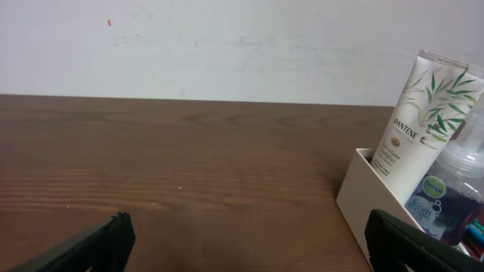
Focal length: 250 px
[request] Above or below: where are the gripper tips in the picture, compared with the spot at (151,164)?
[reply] below
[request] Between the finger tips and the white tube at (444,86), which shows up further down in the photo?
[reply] the finger tips
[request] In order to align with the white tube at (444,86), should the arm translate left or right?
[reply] right
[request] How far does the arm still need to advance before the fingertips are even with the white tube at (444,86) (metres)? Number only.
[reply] 0.139
